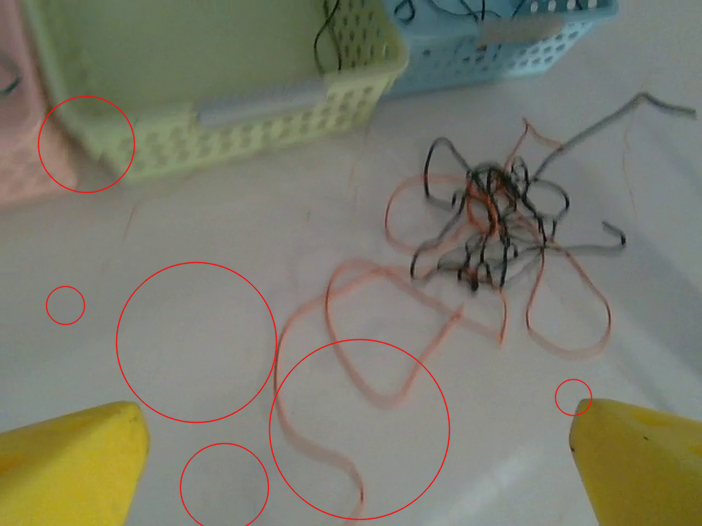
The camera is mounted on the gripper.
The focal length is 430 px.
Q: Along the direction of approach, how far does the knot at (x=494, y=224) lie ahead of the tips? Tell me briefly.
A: 24.2 cm.
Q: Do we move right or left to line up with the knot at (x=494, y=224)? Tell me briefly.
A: For the knot at (x=494, y=224), it's right.
